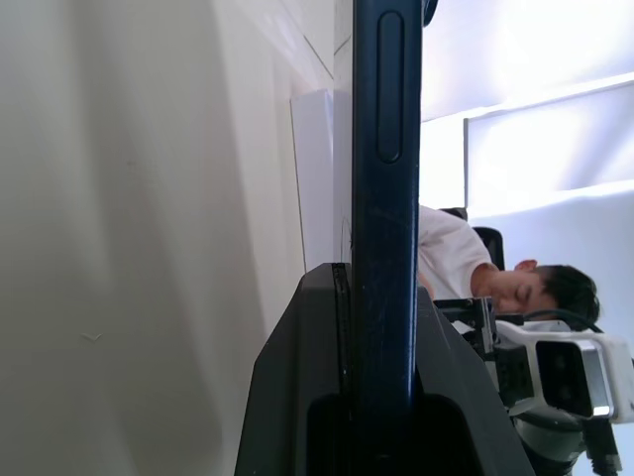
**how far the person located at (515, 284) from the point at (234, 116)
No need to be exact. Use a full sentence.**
The vector from the person located at (515, 284) to the point at (234, 116) has a length of 888 millimetres.

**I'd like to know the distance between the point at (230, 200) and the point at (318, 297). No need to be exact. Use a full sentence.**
A straight line from the point at (230, 200) to the point at (318, 297) would be 103 millimetres long.

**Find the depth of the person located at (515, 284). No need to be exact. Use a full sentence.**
The depth of the person located at (515, 284) is 900 millimetres.

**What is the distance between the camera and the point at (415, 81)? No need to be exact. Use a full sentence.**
The camera depth at the point at (415, 81) is 60 millimetres.

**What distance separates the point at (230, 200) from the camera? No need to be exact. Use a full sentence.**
The point at (230, 200) appears at a camera distance of 167 millimetres.

